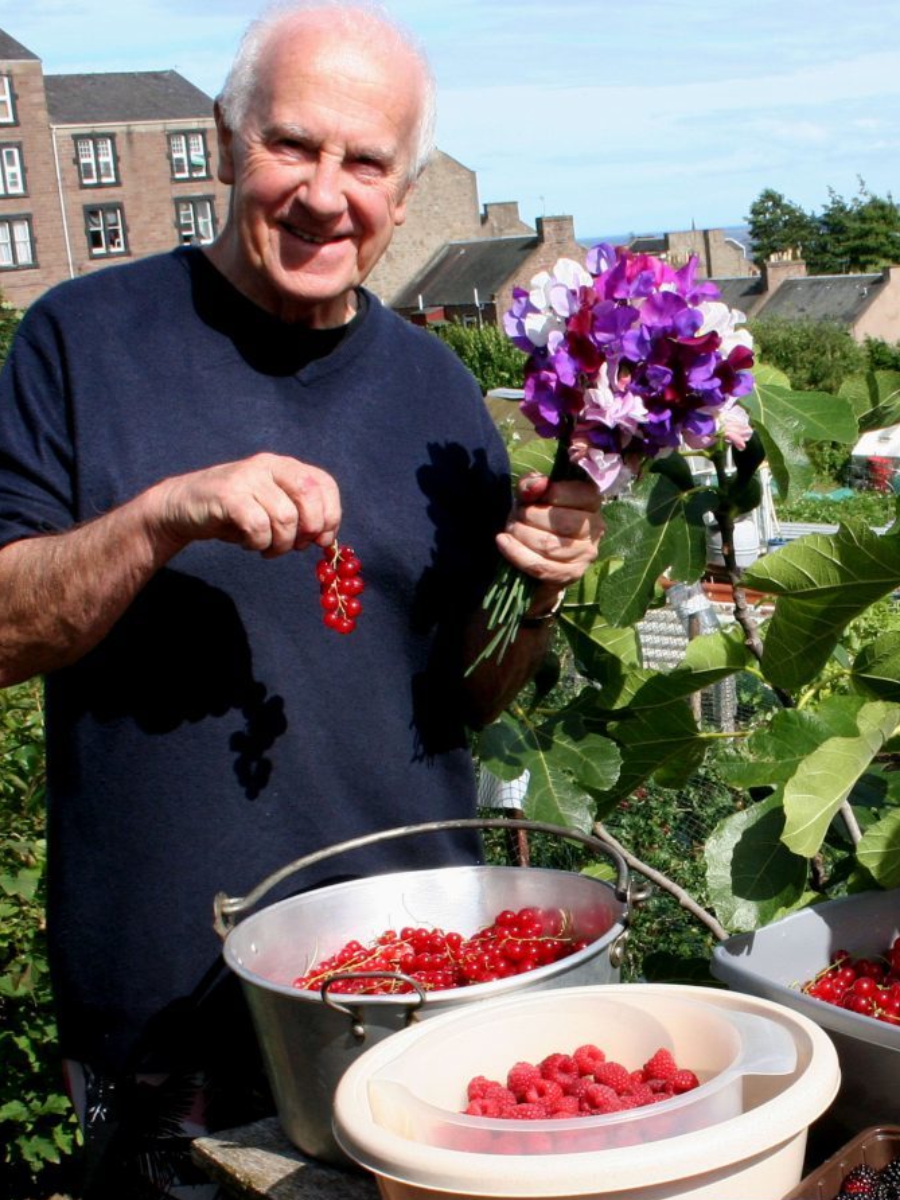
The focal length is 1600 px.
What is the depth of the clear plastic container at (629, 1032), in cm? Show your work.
Endpoints: (343, 1083), (816, 1043)
Physical size ≈ 37.0 cm
Apparent size = √((816 - 343)² + (1083 - 1043)²) = 475 px
Distance = focal length · physical size / apparent size = 1600 · 37.0 / 475 = 124.6 cm
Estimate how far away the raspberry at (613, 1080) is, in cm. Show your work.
Endpoints: (597, 1067), (632, 1086)
Physical size ≈ 3.1 cm
Apparent size = √((632 - 597)² + (1086 - 1067)²) = 40 px
Distance = focal length · physical size / apparent size = 1600 · 3.1 / 40 = 124.0 cm
